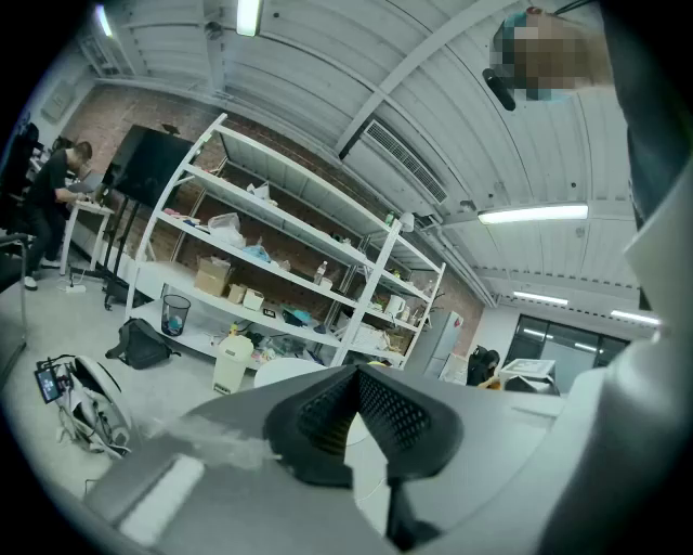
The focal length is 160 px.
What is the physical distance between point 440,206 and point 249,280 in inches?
109.66

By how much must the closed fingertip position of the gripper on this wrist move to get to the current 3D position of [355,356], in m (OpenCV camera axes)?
(0.052, 0.802, 1.650)

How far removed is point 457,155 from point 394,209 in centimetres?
108.1

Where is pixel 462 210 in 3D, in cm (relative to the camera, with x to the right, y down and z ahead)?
(165.6, -103.3, 202.6)

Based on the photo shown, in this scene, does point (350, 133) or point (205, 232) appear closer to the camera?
point (205, 232)

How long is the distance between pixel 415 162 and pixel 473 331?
4.74m

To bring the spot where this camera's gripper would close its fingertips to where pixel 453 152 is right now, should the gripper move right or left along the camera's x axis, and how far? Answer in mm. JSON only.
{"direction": "right", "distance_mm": 1077}

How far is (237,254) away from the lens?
1043mm

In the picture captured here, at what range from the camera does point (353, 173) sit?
1.84 m

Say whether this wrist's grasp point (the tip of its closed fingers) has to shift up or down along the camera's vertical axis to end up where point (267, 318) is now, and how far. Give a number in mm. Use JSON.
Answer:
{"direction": "down", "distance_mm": 254}

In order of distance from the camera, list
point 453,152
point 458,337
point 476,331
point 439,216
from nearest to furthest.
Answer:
point 453,152 → point 439,216 → point 458,337 → point 476,331

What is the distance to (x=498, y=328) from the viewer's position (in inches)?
140.62

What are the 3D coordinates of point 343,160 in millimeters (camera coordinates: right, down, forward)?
(-81, -1479, 1751)

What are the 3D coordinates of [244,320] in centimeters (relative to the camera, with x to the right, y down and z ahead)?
(-114.4, 42.6, 155.9)

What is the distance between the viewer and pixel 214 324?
4.403 feet

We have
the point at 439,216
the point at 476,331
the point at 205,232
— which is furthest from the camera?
the point at 476,331

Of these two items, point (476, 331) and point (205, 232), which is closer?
point (205, 232)

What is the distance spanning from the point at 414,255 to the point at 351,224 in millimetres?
845

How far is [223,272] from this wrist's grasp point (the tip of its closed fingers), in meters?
1.33

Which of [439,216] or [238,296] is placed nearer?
[238,296]

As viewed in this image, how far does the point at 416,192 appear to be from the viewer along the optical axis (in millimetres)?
1785

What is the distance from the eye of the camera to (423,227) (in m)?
2.31

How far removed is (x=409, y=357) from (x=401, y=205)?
2.44 m

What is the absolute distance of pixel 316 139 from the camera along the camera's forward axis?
1.62 m

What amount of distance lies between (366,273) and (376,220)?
21.28 inches

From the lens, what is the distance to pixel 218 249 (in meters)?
1.45

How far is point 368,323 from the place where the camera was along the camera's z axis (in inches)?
89.47
